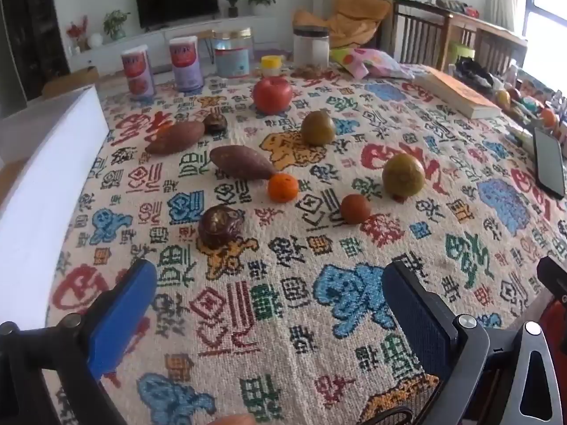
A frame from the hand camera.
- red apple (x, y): <272, 94>
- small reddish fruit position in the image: <355, 208>
